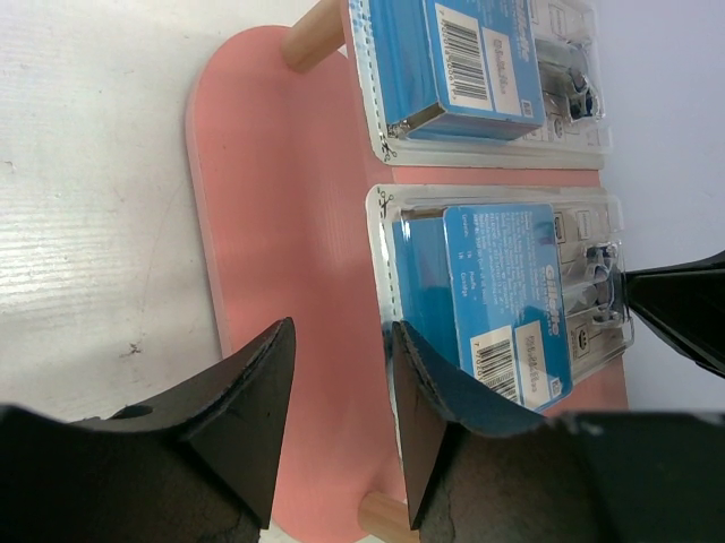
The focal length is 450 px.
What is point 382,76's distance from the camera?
155 millimetres

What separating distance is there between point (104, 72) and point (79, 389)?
0.193m

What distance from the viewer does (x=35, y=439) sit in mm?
36

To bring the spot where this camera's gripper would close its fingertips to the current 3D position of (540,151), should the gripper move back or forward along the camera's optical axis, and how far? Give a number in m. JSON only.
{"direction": "forward", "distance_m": 0.079}

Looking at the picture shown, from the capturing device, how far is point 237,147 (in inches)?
11.73

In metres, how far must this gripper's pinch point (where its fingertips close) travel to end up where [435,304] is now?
0.031

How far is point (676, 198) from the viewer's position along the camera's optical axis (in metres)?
0.687

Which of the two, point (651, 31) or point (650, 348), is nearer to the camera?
point (651, 31)

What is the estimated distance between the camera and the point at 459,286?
0.148m

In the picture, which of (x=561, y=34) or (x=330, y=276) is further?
(x=330, y=276)

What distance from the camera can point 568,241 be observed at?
0.233 meters

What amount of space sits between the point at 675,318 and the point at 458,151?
17.2 centimetres

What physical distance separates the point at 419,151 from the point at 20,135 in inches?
8.92

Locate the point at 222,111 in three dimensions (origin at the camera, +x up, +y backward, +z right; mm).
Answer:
(109, -292, -91)

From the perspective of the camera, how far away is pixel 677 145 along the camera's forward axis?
675mm

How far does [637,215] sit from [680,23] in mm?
285

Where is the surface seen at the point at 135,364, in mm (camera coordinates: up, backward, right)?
(-55, -277, -141)

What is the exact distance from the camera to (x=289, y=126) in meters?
0.325

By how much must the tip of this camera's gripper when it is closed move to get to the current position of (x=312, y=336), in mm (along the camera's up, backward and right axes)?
(-27, -180, -30)

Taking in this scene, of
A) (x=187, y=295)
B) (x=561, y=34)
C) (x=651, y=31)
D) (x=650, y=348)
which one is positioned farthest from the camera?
(x=650, y=348)

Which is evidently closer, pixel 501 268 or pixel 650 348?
pixel 501 268

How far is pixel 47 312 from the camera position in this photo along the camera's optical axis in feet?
0.817

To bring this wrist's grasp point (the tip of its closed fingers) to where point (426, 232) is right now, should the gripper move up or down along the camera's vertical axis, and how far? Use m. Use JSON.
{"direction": "up", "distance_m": 0.032}

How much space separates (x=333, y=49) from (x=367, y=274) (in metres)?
0.169

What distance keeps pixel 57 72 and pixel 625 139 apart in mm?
781

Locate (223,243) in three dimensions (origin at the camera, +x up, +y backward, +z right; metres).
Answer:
(0.021, -0.289, -0.089)

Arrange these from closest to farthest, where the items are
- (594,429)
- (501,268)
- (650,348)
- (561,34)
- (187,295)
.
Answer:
1. (594,429)
2. (501,268)
3. (561,34)
4. (187,295)
5. (650,348)
